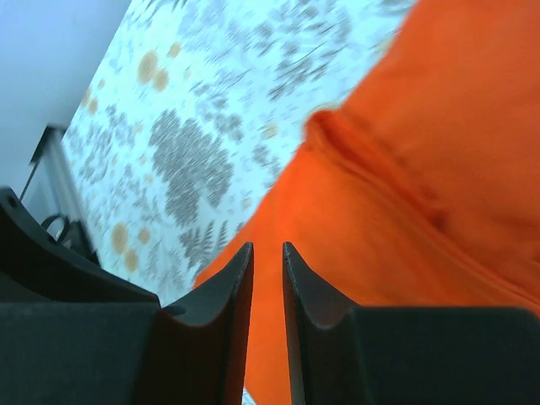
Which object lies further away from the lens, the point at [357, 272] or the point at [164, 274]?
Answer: The farther one is the point at [164, 274].
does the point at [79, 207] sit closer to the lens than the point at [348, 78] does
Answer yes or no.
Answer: no
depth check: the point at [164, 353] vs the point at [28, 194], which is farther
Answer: The more distant is the point at [28, 194].
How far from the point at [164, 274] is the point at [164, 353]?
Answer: That's roughly 344 mm.
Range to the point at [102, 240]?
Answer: It's 448 mm away.
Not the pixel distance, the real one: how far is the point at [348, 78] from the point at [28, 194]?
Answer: About 659 mm.
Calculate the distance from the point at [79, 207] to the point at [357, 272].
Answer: Best guess: 445 mm.
